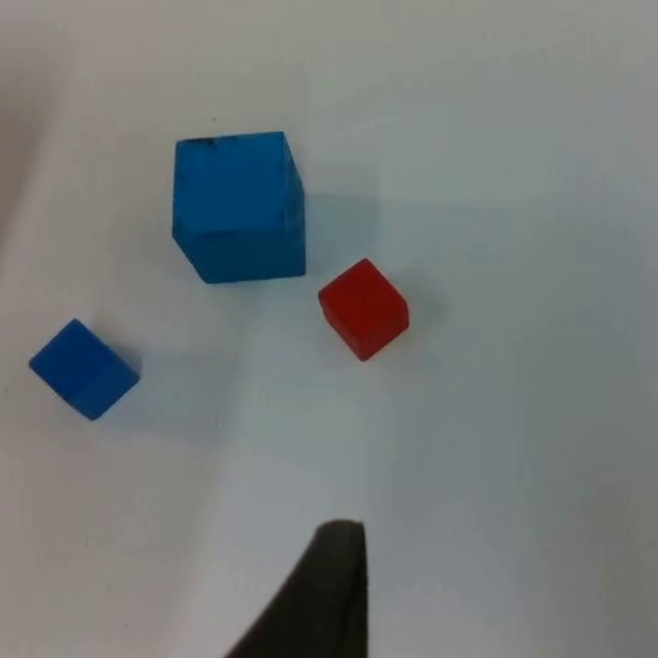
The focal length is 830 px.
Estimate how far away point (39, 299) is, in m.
0.41
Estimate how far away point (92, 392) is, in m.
0.37
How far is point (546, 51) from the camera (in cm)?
43.6
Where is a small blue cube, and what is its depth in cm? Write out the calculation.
Pixel: (84, 368)
Edge pixels: (52, 340), (116, 400)
Size in the image = sqrt((116 - 52)**2 + (400 - 340)**2) = 88 px
True size ~ 3.8 cm
Distance from the camera = focal length * true size / size in the image = 830 * 3.8 / 88 = 35.8 cm
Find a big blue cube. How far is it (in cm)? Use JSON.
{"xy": [239, 206], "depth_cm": 35.9}
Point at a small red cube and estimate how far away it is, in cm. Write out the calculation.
Pixel: (363, 309)
Edge pixels: (339, 276), (391, 341)
Size in the image = sqrt((391 - 339)**2 + (341 - 276)**2) = 83 px
True size ~ 3.8 cm
Distance from the camera = focal length * true size / size in the image = 830 * 3.8 / 83 = 38.0 cm
